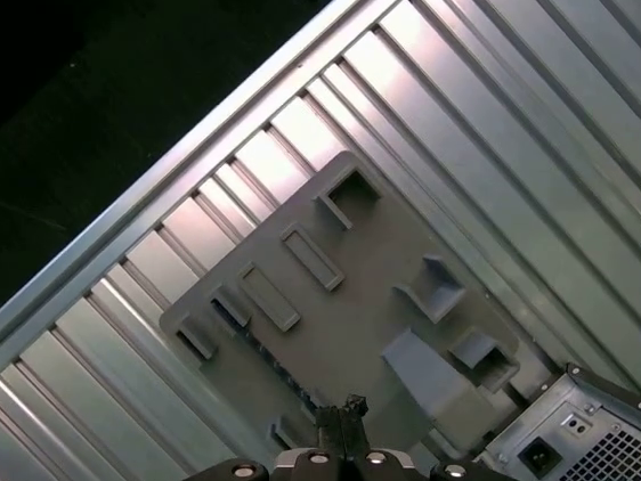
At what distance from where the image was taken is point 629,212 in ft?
1.24

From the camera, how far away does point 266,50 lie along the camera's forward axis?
114.3cm

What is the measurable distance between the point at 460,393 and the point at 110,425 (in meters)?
0.28

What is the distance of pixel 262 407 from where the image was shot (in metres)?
0.36

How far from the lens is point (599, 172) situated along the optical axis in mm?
377

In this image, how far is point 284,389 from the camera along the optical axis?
14.17 inches

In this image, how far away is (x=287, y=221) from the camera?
0.36 metres

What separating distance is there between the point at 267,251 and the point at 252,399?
0.391ft

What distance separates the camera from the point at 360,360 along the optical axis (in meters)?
0.36

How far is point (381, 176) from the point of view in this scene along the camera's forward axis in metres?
0.37

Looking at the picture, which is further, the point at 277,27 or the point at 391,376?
the point at 277,27

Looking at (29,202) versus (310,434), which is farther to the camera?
(29,202)

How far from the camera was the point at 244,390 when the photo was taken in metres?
0.36

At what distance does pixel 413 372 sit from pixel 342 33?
0.869 ft

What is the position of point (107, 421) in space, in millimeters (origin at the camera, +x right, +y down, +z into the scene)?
(-173, 147, 360)

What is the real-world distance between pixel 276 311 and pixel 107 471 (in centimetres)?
19.3

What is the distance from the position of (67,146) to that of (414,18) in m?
1.04

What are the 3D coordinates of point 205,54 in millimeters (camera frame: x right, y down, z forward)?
(-292, -475, 1136)

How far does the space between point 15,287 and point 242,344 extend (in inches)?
41.34

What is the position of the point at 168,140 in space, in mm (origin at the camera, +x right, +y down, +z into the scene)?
(-386, -253, 1134)

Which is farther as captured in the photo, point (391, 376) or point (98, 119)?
point (98, 119)
